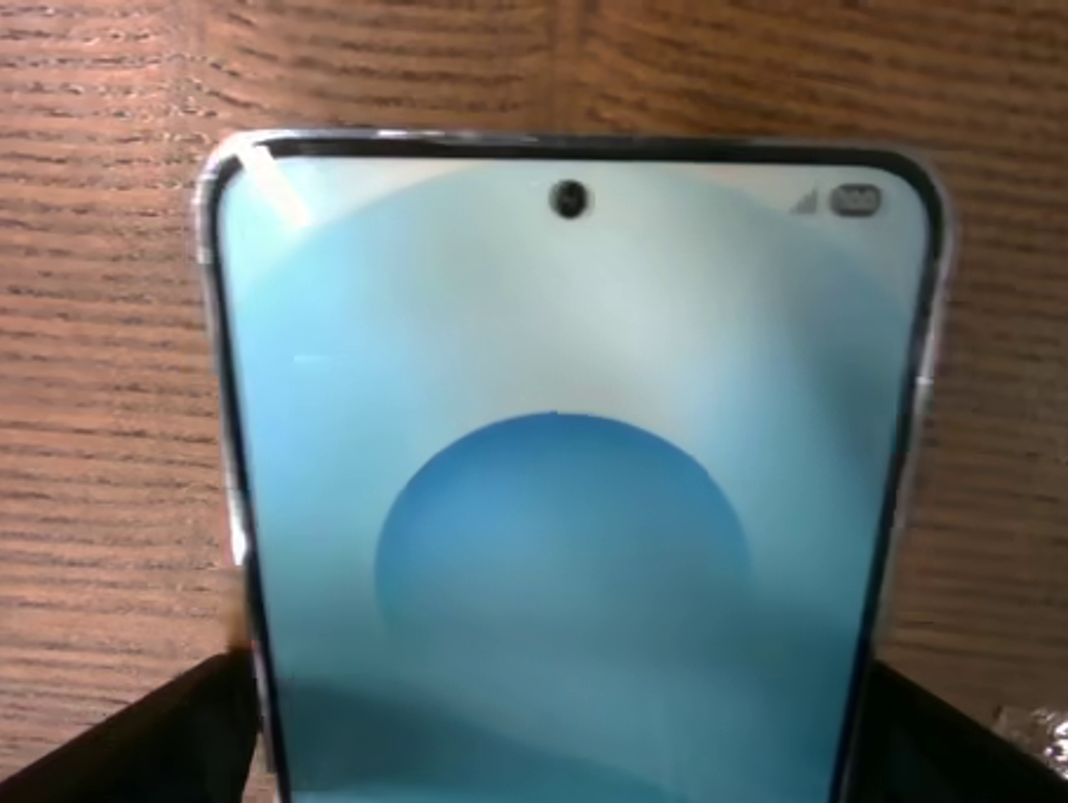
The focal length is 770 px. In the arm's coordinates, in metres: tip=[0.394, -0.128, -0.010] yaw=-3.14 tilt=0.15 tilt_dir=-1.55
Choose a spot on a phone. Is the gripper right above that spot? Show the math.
Phone: at (575, 340)
Spot straight below the gripper: (550, 696)
Gap right in the image ≈ 0.002 m
Gap up in the image ≈ 0.046 m
Image right, in the arm's axes = (cos(yaw), sin(yaw)) = (cos(-3.14), sin(-3.14)) = (-1.000, -0.002)
Image up, in the arm's axes = (-sin(yaw), cos(yaw)) = (0.002, -1.000)
Move = gap right × image right + gap up × image up = 0.002 × (-1.000, -0.002) + 0.046 × (0.002, -1.000) = (-0.002, -0.046) m
New position = tip + move = (0.394, -0.128) + (-0.002, -0.046) = (0.392, -0.174) m
Distance to move = √((-0.002)² + (-0.046)²) = 0.046 m
Lined up (within 0.02 m)? 0.046 ≥ 0.02, so no
